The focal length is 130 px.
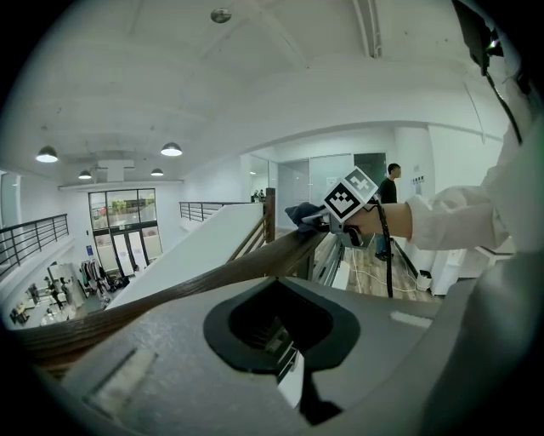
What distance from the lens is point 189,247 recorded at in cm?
134.5

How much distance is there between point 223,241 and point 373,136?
417.8 centimetres

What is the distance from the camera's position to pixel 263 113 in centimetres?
217.5

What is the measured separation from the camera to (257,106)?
88.04 inches

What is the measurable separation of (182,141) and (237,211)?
3.889 meters

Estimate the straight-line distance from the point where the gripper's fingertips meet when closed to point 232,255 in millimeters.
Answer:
1930

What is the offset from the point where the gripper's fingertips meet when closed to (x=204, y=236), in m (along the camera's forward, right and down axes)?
(1.398, -0.902, 0.233)

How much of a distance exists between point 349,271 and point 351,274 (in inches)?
3.45

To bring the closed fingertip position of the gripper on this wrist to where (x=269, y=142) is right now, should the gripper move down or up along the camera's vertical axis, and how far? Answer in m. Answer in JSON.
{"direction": "up", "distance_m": 1.393}

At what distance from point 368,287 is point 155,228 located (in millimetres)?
8216

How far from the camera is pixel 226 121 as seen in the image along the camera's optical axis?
281.2cm

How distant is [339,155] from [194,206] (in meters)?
5.592

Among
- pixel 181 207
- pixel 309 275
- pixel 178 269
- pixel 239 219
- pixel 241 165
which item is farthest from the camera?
pixel 181 207

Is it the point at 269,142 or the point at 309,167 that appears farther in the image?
the point at 309,167

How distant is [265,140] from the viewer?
2.225 meters

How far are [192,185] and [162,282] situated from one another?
4.982 meters

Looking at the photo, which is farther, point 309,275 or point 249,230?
point 249,230

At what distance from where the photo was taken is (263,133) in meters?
2.230

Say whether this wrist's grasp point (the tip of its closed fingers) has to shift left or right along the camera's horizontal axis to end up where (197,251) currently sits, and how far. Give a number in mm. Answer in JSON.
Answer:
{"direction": "left", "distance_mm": 966}

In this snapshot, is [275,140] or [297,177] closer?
[275,140]

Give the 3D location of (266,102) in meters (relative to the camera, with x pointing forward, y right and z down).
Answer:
(2.103, -0.161, -2.239)

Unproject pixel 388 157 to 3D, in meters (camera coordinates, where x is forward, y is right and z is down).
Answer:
(2.485, 2.935, -1.436)

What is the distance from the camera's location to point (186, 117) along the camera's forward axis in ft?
8.389

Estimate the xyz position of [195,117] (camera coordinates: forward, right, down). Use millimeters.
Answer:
(2653, -2149, -2624)

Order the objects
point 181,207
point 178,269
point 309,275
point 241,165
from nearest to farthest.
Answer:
point 309,275 → point 178,269 → point 241,165 → point 181,207

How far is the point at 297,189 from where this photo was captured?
416.2 cm

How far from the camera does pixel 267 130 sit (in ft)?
7.150
